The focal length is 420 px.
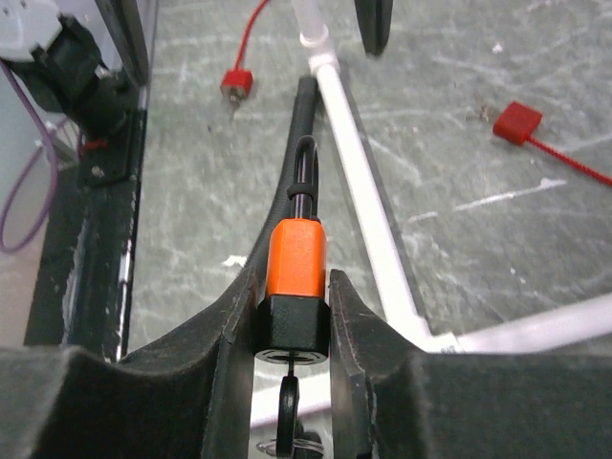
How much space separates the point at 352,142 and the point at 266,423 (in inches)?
10.42

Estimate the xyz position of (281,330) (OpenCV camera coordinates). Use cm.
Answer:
(-0.7, 2.9, 11.8)

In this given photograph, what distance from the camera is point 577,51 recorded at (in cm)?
41.8

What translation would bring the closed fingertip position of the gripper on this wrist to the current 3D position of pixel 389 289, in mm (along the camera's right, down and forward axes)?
(71, 30, 185)

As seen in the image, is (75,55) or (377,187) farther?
(75,55)

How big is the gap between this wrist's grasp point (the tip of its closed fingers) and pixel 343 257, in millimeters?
240

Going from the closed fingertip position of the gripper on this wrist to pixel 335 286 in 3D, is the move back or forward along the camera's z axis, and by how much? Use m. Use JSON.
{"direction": "back", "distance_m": 0.026}

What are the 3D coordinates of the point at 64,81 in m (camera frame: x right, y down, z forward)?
(-0.258, -0.158, 0.443)

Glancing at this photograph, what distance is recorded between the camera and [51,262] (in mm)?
477

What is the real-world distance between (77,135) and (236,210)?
284 mm

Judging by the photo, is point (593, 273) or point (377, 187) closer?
point (593, 273)

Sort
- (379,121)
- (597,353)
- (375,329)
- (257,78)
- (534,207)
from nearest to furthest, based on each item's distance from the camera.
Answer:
(375,329) → (597,353) → (534,207) → (379,121) → (257,78)

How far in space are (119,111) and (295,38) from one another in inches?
9.70

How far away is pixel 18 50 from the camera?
40.5 cm

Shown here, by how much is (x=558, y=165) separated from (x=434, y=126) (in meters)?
0.121

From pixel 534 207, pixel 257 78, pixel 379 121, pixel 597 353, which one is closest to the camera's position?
pixel 597 353

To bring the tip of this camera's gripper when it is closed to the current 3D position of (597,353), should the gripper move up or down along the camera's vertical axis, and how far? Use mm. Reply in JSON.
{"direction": "down", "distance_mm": 73}

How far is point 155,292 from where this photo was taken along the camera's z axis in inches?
16.79

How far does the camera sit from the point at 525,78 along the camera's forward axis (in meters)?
0.420

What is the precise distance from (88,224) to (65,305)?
0.099 metres

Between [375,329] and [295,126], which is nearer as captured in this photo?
[375,329]

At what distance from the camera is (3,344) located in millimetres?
445

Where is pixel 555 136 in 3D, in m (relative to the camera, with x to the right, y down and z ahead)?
(0.234, -0.088, 0.383)

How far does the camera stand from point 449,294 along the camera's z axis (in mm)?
346

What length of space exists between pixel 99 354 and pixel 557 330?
1.322 feet

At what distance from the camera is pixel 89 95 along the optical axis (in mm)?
491

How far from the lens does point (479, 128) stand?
1.340 feet
